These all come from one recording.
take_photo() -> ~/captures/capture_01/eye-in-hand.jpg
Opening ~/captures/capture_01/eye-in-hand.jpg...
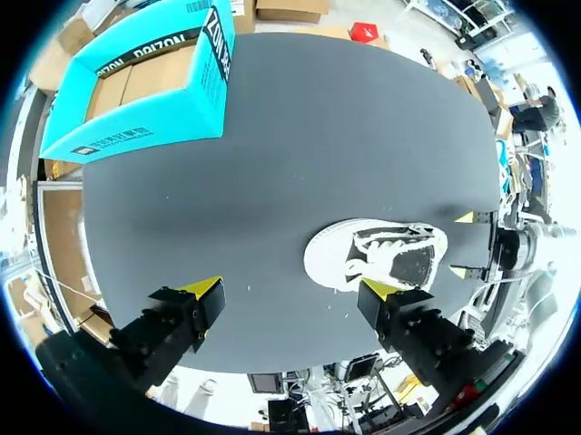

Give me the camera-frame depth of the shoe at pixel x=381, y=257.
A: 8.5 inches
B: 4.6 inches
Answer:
A
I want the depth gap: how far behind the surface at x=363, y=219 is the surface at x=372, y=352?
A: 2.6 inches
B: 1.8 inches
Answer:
B
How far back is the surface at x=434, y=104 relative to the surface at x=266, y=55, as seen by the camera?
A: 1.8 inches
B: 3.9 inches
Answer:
A
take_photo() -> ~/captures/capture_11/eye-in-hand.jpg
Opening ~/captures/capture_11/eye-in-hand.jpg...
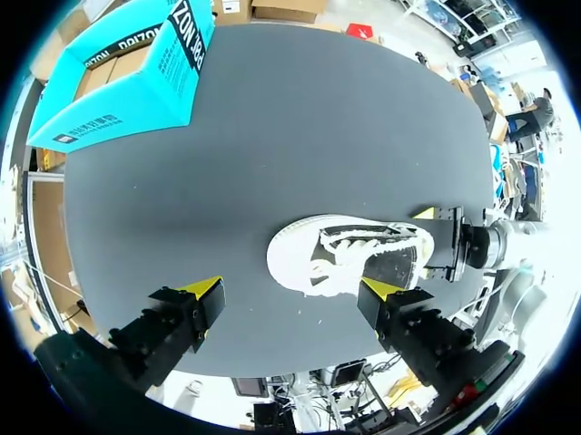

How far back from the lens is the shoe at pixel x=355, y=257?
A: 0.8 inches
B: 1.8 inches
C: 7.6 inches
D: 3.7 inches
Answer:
C
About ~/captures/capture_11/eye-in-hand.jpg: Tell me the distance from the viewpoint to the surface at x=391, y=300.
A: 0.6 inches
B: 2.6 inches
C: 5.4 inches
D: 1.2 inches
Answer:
B
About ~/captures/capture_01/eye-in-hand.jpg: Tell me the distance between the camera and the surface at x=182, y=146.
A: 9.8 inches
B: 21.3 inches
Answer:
A
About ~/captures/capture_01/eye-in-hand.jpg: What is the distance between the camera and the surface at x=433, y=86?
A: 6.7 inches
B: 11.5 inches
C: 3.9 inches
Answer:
B
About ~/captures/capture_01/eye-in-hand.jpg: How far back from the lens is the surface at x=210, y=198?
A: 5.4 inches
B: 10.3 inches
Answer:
B
